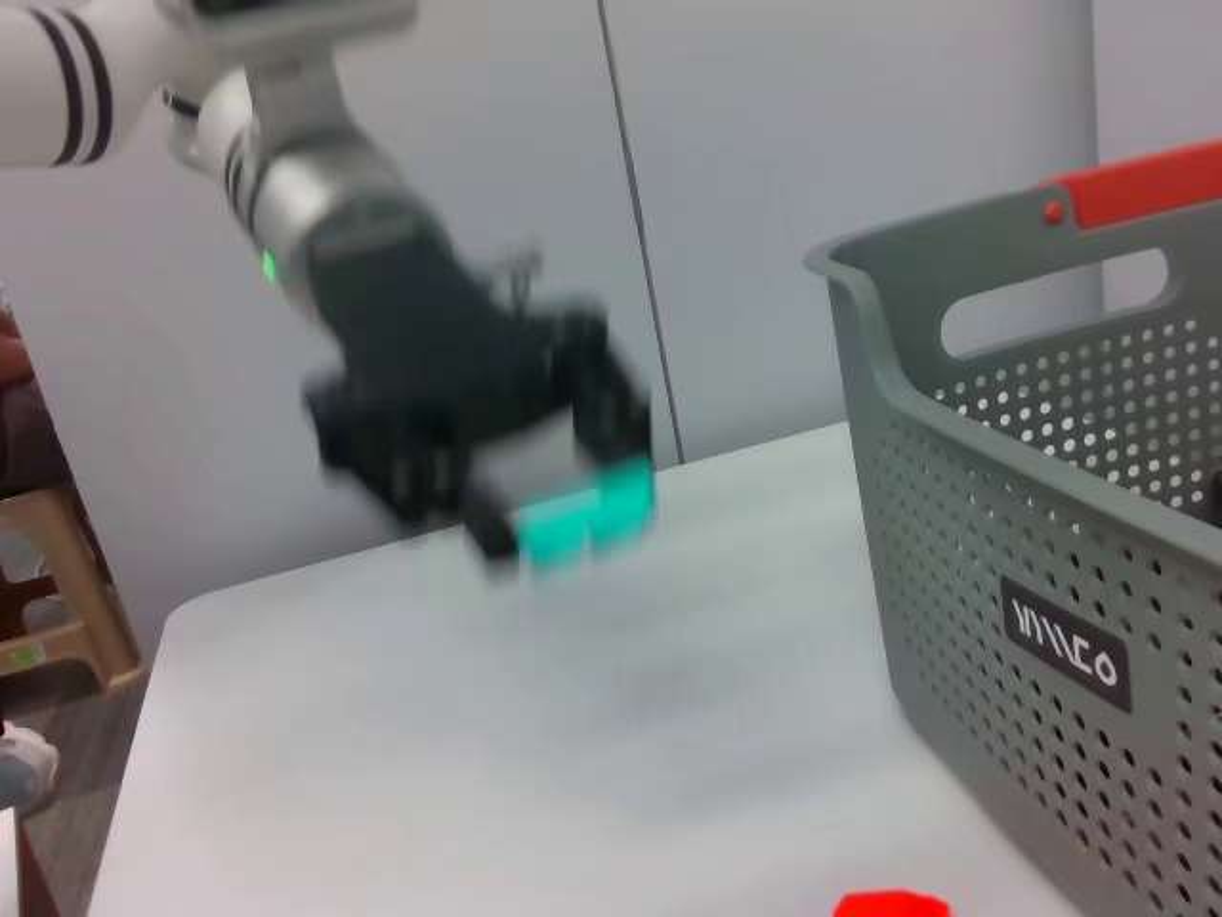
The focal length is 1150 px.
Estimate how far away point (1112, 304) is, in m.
0.84
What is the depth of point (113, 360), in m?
0.73
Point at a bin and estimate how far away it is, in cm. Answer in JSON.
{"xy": [1070, 516], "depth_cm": 30.6}
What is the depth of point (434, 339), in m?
0.41
